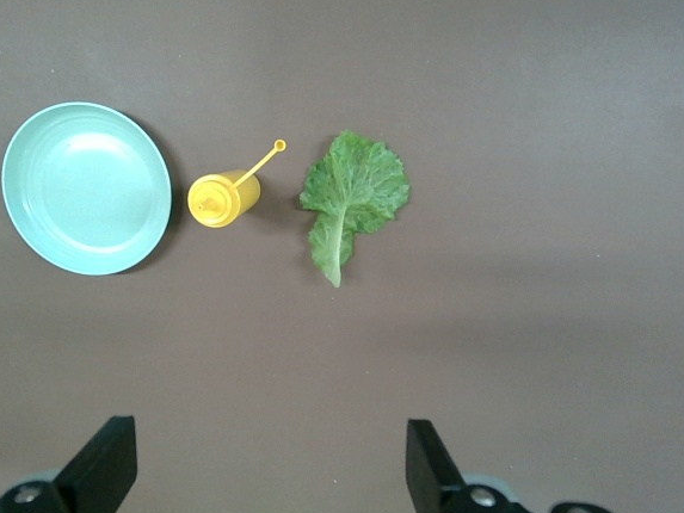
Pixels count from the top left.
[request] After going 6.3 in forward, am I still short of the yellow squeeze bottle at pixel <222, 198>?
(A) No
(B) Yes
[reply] B
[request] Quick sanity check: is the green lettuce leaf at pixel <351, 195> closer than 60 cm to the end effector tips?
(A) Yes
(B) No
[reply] A
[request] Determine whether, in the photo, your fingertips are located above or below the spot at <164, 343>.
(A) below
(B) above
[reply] A
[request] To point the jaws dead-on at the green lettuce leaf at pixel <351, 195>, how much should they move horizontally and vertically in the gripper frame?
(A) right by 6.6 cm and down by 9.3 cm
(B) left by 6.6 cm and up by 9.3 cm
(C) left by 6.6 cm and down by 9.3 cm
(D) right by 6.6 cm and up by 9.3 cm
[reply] D
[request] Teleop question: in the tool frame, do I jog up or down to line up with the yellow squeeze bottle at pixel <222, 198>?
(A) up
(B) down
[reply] A
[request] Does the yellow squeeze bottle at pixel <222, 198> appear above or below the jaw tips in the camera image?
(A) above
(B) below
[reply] A
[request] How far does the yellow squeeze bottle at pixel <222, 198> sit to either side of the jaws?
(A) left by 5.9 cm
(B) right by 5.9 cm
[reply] A
